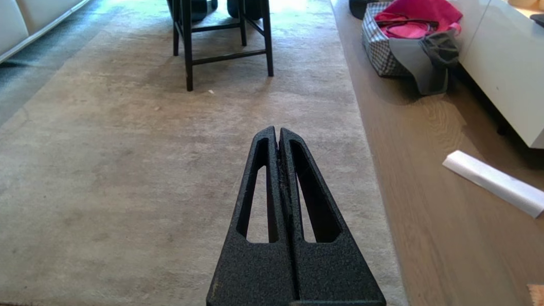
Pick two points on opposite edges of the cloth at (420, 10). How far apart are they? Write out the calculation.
True size ≈ 35.9 cm
Opposite edges: (376, 15), (453, 7)
Size in pixels = √((453 − 376)² + (15 − 7)²) = 77 px
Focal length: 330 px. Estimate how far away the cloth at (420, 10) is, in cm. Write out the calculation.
Depth = focal length × true size ÷ size in pixels = 330 × 35.9 ÷ 77 = 153.9 cm
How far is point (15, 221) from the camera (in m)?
0.964
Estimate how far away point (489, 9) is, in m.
1.287
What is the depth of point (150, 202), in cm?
102.1
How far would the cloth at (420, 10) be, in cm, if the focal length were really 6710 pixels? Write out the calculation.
Depth = focal length × true size ÷ size in pixels = 6710 × 35.9 ÷ 77 = 3128.4 cm
